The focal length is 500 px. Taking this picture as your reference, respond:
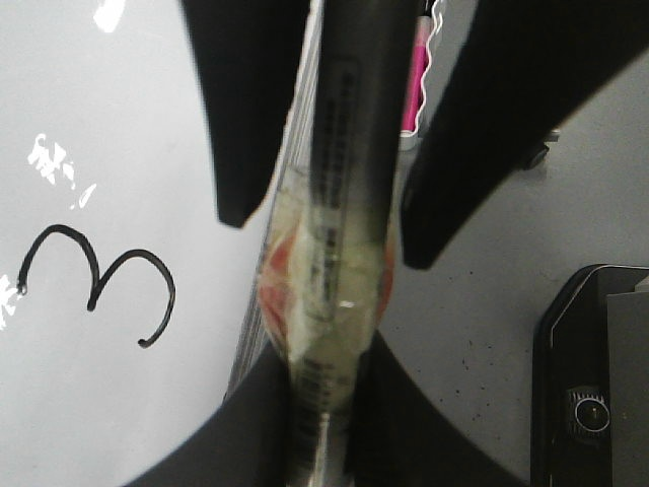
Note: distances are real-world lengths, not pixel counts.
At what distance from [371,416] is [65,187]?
181mm

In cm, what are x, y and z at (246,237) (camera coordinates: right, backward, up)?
(-4.1, -26.5, -0.8)

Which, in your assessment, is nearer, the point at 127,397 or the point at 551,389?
the point at 127,397

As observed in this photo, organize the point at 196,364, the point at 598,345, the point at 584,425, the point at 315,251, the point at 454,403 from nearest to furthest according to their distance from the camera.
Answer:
the point at 315,251, the point at 196,364, the point at 584,425, the point at 598,345, the point at 454,403

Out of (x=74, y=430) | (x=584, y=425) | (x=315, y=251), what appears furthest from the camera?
(x=584, y=425)

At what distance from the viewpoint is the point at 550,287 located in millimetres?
1026

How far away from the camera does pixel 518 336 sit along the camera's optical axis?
1004 millimetres

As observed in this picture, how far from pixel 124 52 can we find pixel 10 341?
0.442 feet

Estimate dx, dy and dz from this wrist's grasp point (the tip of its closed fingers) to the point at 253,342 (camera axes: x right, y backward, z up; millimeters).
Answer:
(-37, -140, -28)

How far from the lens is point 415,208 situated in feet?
0.243

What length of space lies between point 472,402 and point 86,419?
2.968 feet

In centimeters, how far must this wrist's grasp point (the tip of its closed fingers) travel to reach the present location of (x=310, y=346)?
3.4

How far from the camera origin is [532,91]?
5.6cm

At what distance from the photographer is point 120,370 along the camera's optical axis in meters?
0.218

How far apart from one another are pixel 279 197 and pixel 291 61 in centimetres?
3.2

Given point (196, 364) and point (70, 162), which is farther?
point (196, 364)

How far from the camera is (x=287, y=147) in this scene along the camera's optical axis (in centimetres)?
29.0

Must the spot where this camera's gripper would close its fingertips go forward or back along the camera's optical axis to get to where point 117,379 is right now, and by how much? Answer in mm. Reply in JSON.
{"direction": "forward", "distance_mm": 101}

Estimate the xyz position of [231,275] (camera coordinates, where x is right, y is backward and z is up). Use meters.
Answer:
(-0.048, -0.256, -0.027)

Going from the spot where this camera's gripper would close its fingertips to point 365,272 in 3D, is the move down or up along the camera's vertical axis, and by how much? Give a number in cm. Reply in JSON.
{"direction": "up", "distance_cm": 2.5}

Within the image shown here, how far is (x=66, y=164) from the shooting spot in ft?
0.705

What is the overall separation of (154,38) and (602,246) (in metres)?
1.033

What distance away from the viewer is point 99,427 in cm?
21.1

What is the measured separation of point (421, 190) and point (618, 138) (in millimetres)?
1228

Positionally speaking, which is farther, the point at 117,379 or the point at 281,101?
the point at 117,379

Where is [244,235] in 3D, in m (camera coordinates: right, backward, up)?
(-0.042, -0.264, -0.007)

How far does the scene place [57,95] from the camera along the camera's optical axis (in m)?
0.216
